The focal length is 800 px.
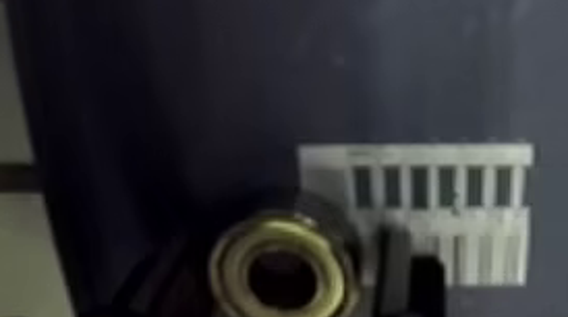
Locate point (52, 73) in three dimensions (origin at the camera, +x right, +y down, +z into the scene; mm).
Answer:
(-50, -18, 166)

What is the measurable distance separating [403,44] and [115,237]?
3.26 inches

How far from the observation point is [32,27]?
153 mm

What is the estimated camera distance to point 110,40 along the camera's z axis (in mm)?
169

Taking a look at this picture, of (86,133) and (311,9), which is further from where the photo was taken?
(86,133)

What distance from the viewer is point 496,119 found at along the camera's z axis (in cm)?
16.1

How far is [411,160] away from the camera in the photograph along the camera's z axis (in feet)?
0.552

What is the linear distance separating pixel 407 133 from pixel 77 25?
0.247 ft

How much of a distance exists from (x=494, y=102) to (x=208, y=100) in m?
0.060

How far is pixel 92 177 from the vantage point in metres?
0.183

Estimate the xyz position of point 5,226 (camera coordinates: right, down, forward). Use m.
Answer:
(-0.075, 0.017, 0.203)

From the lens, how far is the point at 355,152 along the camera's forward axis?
16.9 centimetres

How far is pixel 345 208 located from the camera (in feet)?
0.576

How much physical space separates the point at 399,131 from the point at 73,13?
0.246 feet

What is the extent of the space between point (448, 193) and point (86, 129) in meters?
0.083

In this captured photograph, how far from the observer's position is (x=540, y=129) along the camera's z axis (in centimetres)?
16.0

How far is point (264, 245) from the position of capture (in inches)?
6.79

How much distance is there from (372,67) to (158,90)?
4.7 centimetres

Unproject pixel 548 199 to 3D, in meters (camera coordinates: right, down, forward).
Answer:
(0.057, 0.009, 0.166)
